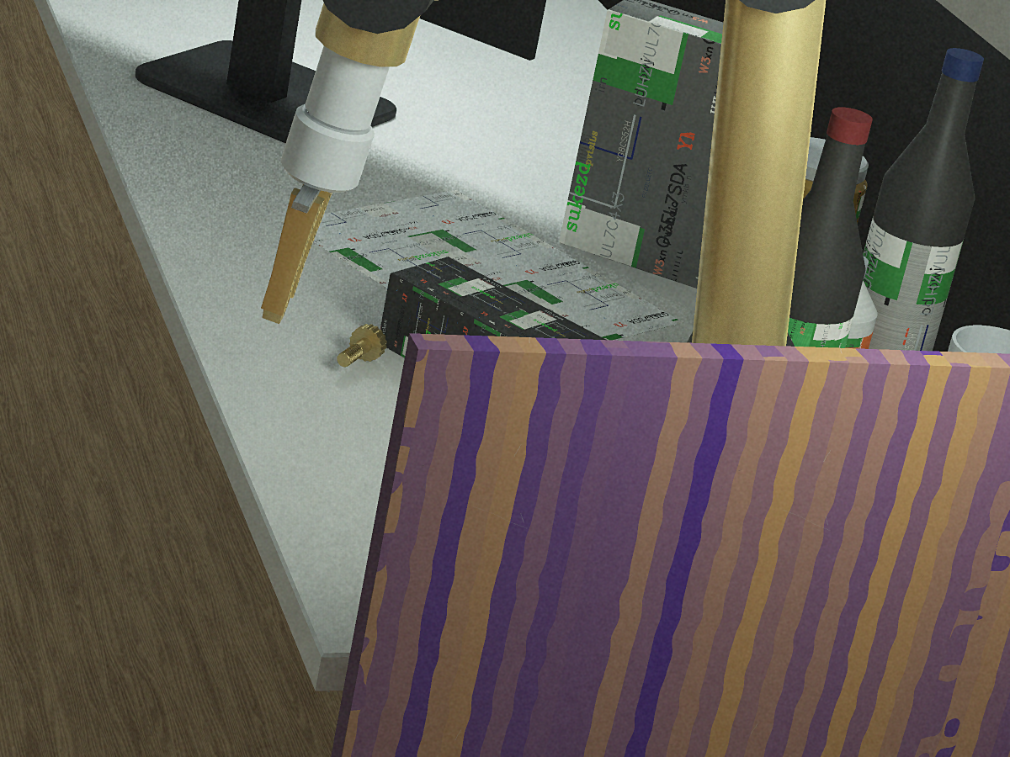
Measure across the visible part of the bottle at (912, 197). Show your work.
Real size ~ 7.4 cm
Edges: (881, 189), (970, 213)
Size in the image = sqrt((970 - 881)**2 + (213 - 189)**2) = 92 px
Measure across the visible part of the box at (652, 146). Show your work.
Real size ~ 23.2 cm
Edges: (627, 265), (681, 10)
Size in the image = sqrt((681 - 627)**2 + (265 - 10)**2) = 261 px
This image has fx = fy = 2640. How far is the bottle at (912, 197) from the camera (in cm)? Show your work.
Depth = focal length * real size / size in the image = 2640 * 7.4 / 92 = 212.3 cm
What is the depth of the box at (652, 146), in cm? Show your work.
Depth = focal length * real size / size in the image = 2640 * 23.2 / 261 = 234.7 cm
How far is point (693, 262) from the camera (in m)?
2.343
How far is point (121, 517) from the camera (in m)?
3.218
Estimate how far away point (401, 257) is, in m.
2.292
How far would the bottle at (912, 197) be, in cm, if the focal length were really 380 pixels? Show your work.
Depth = focal length * real size / size in the image = 380 * 7.4 / 92 = 30.6 cm
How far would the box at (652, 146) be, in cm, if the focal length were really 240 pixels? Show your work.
Depth = focal length * real size / size in the image = 240 * 23.2 / 261 = 21.3 cm
